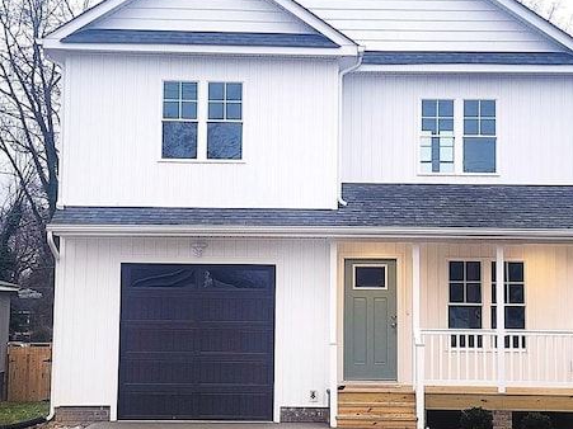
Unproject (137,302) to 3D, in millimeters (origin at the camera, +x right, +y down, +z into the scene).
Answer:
(-2336, 1387, 15182)

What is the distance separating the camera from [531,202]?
51.0 feet

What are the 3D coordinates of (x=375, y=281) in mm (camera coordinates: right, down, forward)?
(1486, 1114, 15947)

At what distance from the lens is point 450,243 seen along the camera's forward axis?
49.2ft

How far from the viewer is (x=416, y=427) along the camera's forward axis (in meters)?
14.1

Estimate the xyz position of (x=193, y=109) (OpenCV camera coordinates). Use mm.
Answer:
(-1474, -1668, 15215)

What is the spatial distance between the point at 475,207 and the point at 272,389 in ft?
14.3

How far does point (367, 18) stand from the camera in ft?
55.4

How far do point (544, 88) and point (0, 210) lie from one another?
3575cm

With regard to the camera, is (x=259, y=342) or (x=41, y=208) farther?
(x=41, y=208)

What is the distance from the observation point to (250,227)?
47.6 feet

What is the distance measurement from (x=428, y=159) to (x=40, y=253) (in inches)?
1218

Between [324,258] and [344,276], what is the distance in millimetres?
896

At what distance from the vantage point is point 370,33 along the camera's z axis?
55.1ft

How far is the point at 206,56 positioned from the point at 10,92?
18.0 m

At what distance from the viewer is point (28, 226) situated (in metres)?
41.1

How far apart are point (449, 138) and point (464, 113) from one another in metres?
0.51

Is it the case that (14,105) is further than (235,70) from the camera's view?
Yes

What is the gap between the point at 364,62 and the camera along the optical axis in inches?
636

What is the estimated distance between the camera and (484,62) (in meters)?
16.0
